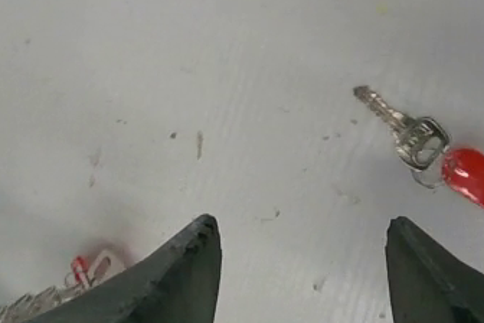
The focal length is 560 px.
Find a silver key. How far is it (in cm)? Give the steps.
Pixel: (419, 139)
Opposite edges: (360, 87), (437, 158)
Size in pixels = √((437 − 360)² + (158 − 87)²) = 105 px
Actual size ≈ 5.1 cm
Distance = focal length × actual size / size in pixels = 560 × 5.1 / 105 = 27.2 cm
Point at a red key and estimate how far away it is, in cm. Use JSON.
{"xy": [477, 178], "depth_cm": 25.7}
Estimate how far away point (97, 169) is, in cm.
32.5
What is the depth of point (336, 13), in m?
0.28
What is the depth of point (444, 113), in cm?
26.7
